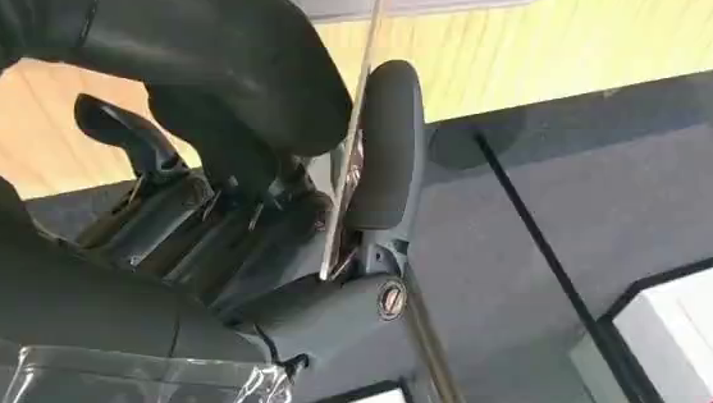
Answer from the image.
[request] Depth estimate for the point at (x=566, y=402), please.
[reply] Roughly 146.1 inches
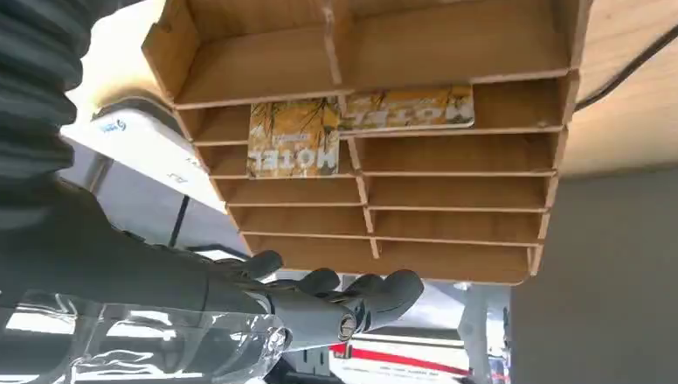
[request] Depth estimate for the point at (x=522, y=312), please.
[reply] Roughly 13.0 inches
